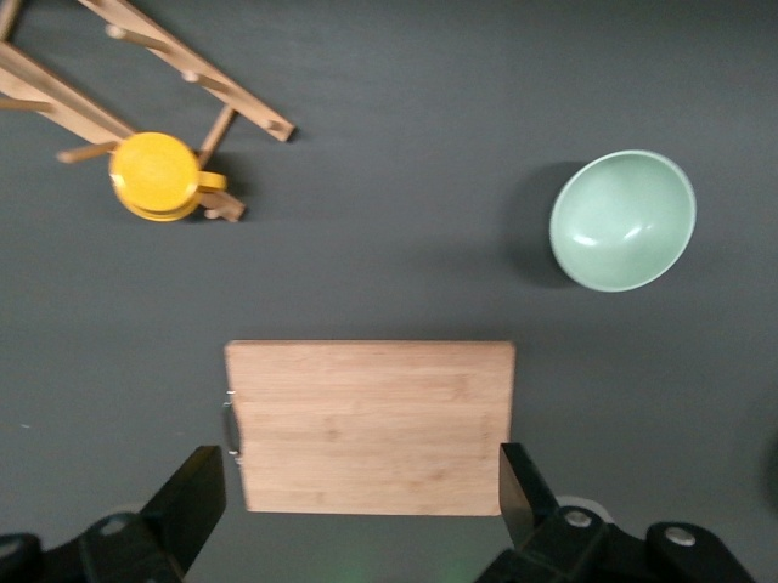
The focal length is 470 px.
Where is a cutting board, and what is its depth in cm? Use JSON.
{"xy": [355, 428], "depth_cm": 56.9}
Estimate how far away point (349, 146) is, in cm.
48.4
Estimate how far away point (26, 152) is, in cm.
49.7
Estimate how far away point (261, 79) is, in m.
0.468
